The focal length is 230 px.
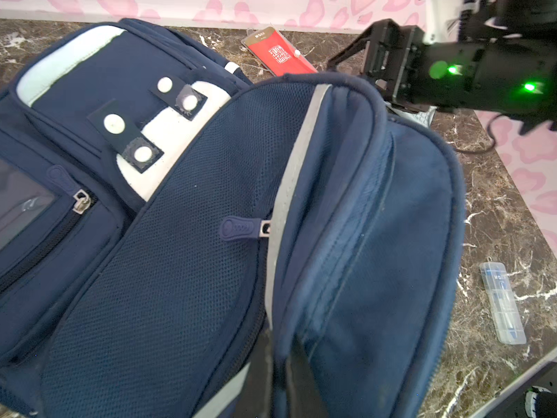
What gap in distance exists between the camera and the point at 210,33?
436 millimetres

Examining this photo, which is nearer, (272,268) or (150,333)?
(272,268)

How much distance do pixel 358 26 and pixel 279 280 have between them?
0.69 meters

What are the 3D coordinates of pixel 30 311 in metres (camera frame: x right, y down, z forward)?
(-0.179, 0.069, 0.168)

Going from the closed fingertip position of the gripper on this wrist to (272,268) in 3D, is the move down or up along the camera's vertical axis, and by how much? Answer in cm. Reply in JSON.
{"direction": "up", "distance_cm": 2.6}

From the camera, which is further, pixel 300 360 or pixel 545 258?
pixel 545 258

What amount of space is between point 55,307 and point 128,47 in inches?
9.82

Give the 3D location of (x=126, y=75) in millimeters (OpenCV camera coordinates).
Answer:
(-160, -131, 246)

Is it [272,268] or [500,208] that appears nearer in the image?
[272,268]

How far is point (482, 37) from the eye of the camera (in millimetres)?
214

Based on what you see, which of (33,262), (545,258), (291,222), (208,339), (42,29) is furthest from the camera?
(545,258)

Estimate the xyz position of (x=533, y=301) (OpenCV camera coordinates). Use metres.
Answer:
(0.496, 0.169, 0.455)

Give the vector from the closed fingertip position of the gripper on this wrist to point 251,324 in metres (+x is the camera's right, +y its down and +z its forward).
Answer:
(-0.015, 0.008, 0.031)

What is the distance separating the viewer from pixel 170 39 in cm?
27.9

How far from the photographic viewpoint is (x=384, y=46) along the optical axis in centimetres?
23.8

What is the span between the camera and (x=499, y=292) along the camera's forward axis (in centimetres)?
41.4

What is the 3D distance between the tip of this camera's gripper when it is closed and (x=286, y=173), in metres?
0.07

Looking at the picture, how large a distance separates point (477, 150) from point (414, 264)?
64.2 centimetres

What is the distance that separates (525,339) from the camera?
40.0cm

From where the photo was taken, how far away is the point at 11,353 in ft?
0.53

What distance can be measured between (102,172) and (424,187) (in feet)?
0.81

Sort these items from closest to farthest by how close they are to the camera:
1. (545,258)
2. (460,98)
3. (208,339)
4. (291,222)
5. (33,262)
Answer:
(291,222)
(208,339)
(33,262)
(460,98)
(545,258)

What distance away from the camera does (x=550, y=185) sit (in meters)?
0.54

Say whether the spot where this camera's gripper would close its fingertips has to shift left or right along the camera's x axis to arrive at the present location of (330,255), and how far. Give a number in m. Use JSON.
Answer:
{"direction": "right", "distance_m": 0.019}

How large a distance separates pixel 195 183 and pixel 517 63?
275mm

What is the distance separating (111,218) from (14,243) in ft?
0.22

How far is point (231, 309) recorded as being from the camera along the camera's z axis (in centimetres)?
13.6
